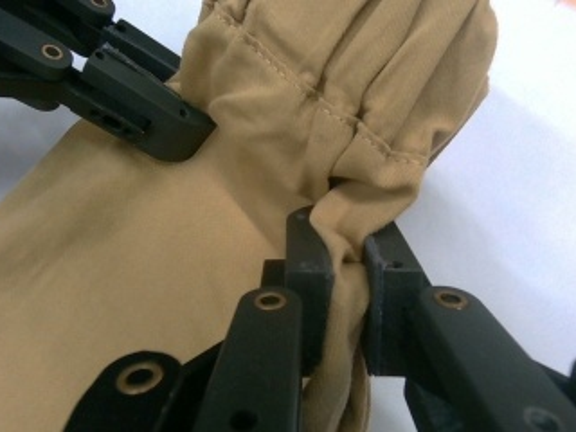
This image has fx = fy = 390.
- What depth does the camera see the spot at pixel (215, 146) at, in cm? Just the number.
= 10.8
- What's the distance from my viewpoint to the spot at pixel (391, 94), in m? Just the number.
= 0.078
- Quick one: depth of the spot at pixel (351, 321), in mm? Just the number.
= 78
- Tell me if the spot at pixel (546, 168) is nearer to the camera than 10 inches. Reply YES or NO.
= YES
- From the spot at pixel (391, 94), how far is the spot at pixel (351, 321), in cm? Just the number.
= 4.6
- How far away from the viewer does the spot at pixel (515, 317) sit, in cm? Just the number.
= 13.0
